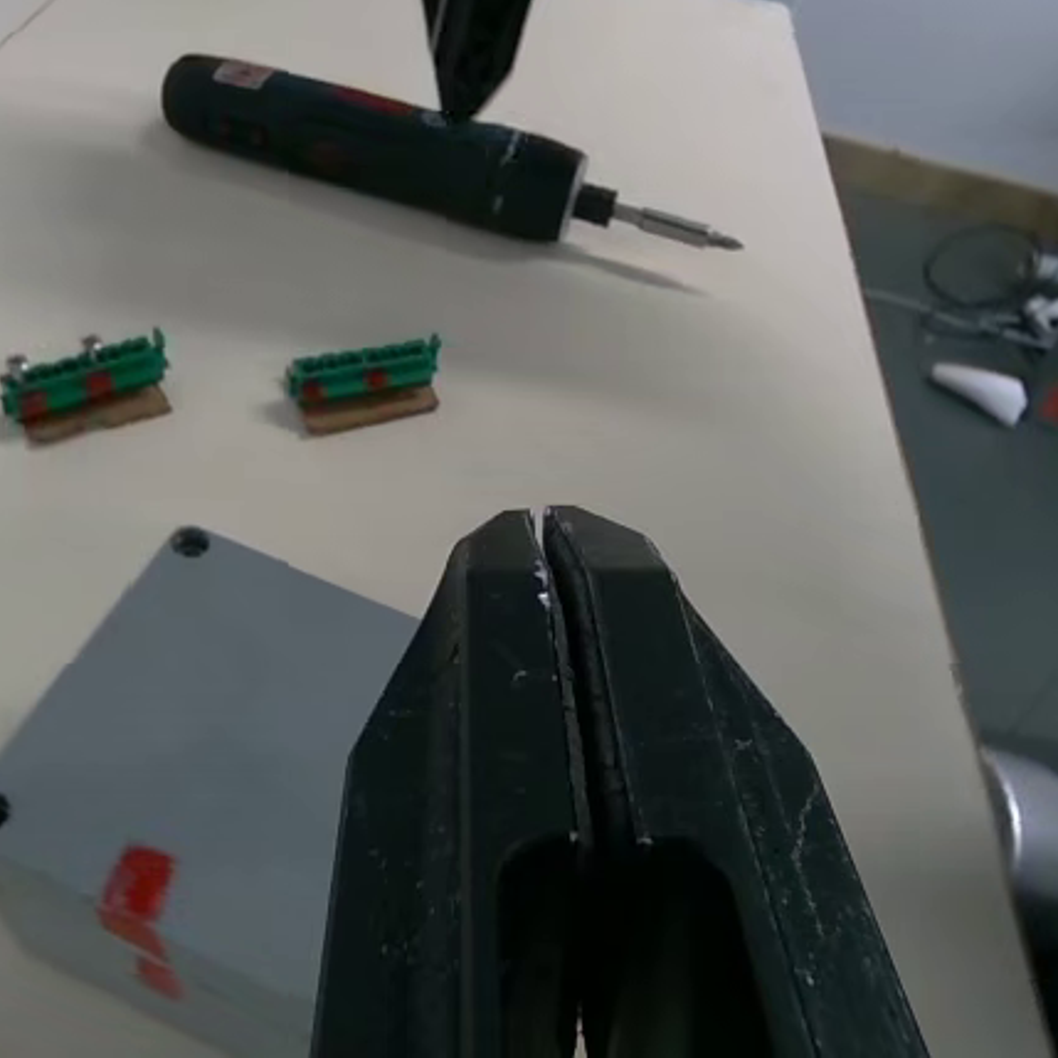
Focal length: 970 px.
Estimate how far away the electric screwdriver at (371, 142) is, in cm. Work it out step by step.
Actual size ≈ 24.3 cm
Edges: (163, 83), (737, 247)
Apparent size = √((737 - 163)² + (247 - 83)²) = 597 px
Depth = focal length · actual size / apparent size = 970 · 24.3 / 597 = 39.5 cm
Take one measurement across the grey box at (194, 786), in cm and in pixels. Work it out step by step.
Actual size ≈ 8.2 cm
Edges: (109, 988), (288, 565)
Apparent size = √((288 - 109)² + (988 - 565)²) = 459 px
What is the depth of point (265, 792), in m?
0.16
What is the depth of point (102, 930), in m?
0.15
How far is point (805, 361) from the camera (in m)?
0.36
